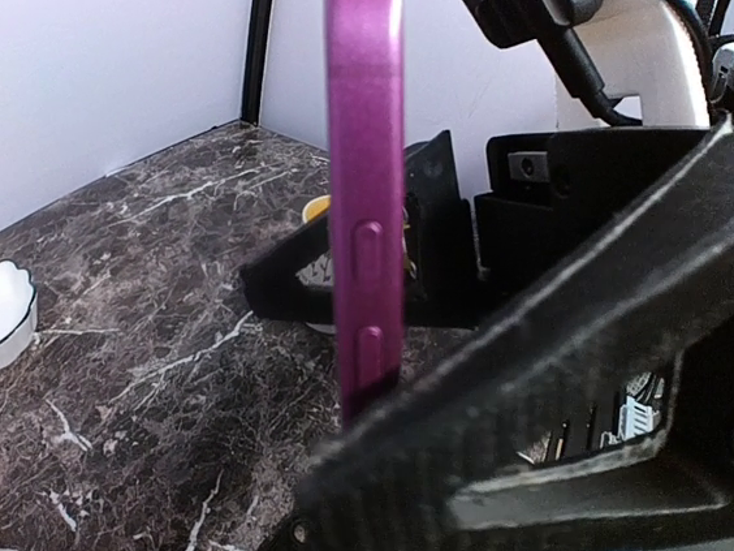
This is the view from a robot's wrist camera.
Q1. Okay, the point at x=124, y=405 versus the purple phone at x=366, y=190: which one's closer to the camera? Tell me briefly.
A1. The purple phone at x=366, y=190 sits closer.

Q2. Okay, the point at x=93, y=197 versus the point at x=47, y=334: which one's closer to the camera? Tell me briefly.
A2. The point at x=47, y=334 sits closer.

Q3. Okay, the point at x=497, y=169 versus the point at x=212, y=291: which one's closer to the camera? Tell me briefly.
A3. The point at x=497, y=169 sits closer.

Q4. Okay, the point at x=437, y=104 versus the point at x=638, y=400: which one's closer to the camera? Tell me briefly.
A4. The point at x=638, y=400 sits closer.

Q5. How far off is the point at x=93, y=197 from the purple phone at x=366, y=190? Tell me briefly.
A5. About 65.2 cm apart.

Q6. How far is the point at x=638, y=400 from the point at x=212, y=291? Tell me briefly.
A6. Best guess: 51.3 cm.

